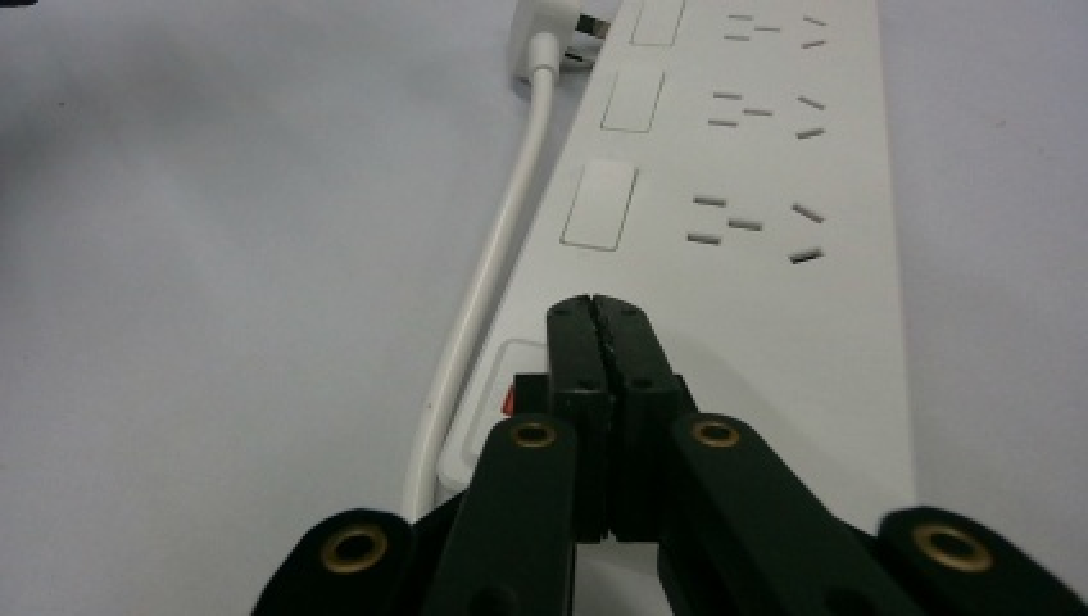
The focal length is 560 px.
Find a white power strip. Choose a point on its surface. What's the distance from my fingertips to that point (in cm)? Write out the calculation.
Where the fingertips would meet: at (587, 340), depth ≈ 11.2 cm
White power strip: at (714, 211), depth ≈ 13.7 cm
Ahead = object depth - fingertip depth = 13.7 - 11.2 = 2.5 cm
Right of the fingertips ≈ 3.3 cm
Down from the fingertips ≈ -3.0 cm
Straight-line distance = √(ahead² + right² + down²) = √(2.5² + 3.3² + (-3.0)²) = 5.1 cm
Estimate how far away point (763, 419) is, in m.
0.106
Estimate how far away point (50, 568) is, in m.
0.124
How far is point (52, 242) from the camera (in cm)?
18.7
